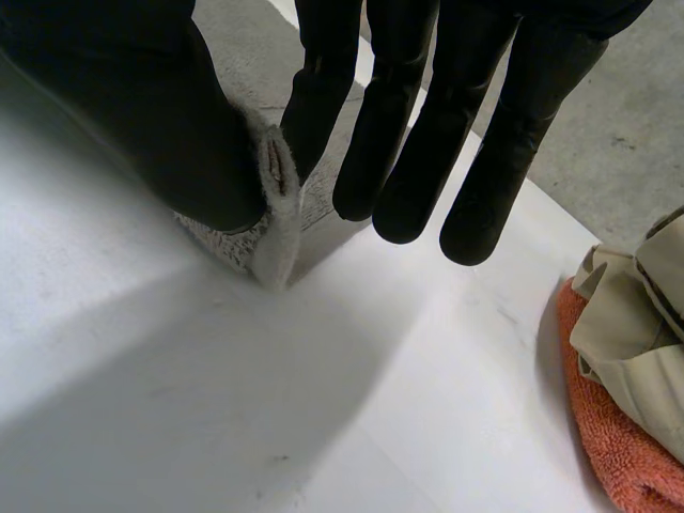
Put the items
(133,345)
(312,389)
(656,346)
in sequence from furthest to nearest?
(656,346)
(312,389)
(133,345)

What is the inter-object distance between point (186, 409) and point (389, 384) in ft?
0.291

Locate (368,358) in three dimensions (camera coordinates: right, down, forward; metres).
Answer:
(0.013, 0.047, 0.189)

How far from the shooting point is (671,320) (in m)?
0.203

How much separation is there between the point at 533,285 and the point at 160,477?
30.6 cm

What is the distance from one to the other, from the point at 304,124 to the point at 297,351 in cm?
8.9

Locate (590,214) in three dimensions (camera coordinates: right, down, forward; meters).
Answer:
(0.351, -0.054, 0.583)

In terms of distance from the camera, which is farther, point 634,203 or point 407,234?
point 634,203

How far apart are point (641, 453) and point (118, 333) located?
0.227 metres

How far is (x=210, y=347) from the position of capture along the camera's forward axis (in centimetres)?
15.2

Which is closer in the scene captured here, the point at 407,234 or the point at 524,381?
the point at 407,234

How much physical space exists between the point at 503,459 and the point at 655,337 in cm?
10.2

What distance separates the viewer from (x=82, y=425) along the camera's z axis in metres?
0.116

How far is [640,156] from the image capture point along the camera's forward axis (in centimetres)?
53.2

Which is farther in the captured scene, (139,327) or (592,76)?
(592,76)

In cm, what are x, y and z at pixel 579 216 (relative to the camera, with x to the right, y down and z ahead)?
(34.0, -5.2, 59.0)

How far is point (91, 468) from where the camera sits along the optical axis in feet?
0.363

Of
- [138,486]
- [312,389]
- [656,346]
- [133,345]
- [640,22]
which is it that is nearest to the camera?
[138,486]

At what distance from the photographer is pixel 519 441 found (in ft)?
0.673

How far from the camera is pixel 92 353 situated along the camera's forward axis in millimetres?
130

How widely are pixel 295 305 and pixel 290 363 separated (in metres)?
0.030

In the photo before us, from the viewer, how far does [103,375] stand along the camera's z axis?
0.127 meters

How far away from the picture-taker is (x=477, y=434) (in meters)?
0.194
